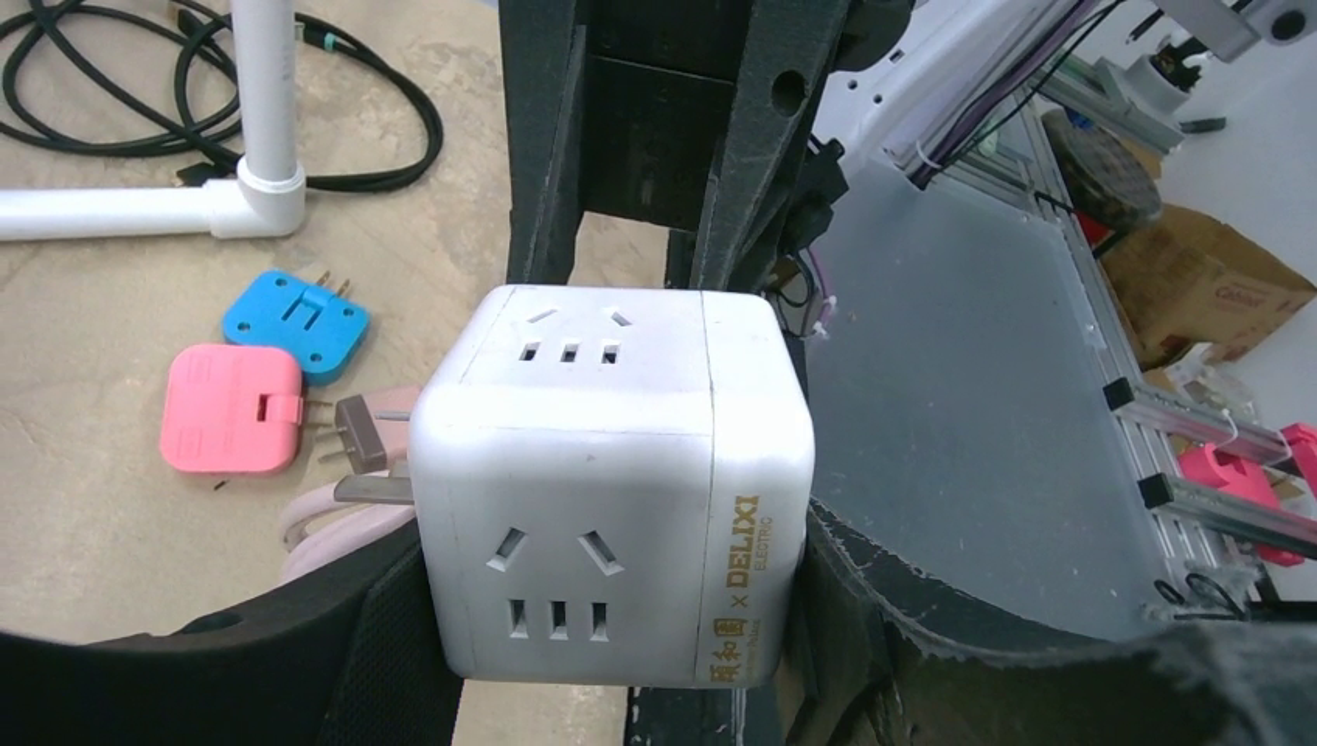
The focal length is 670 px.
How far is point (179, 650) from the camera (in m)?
0.054
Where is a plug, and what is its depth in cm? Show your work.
Pixel: (611, 457)
Opposite edges: (411, 480), (807, 492)
Span in the image = √((807 - 411)² + (492 - 480)²) = 396 px
True span ≈ 5.6 cm
Depth = focal length · true span / span in the image = 670 · 5.6 / 396 = 9.5 cm
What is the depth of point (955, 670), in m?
0.056
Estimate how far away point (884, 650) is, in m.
0.070
